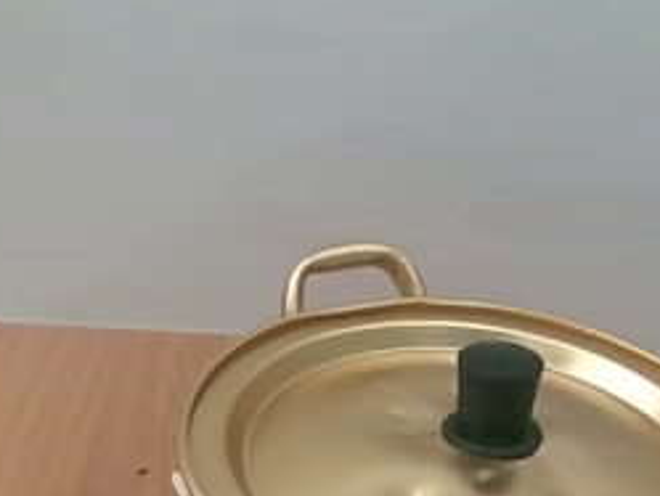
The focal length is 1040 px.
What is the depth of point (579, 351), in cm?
35.0
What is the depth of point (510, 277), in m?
0.493
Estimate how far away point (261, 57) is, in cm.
43.6
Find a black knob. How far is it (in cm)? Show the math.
Pixel: (491, 425)
Opposite edges: (493, 343), (493, 457)
Span in pixels = 457 − 343 = 114 px
True span ≈ 3.1 cm
Distance = focal length × true span / span in pixels = 1040 × 3.1 / 114 = 28.3 cm
